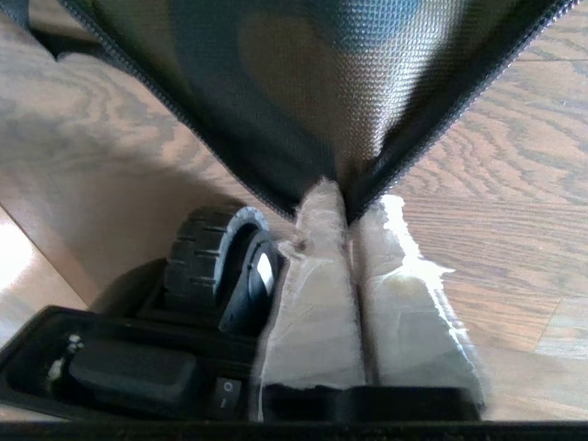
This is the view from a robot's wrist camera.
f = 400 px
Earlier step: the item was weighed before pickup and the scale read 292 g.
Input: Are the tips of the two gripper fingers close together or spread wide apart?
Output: Close together
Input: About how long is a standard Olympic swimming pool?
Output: A standard Olympic swimming pool is 50 metres long.
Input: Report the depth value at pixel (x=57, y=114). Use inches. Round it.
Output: ~16 in
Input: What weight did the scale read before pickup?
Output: The scale read 292 g.
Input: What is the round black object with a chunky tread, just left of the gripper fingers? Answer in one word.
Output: Wheel
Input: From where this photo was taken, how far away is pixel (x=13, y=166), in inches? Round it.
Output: ~20 in
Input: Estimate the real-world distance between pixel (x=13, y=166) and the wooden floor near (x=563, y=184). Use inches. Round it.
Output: ~24 in
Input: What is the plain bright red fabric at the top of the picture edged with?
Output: It's camouflage, not red; the edging is black.
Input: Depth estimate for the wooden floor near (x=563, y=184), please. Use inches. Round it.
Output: ~12 in
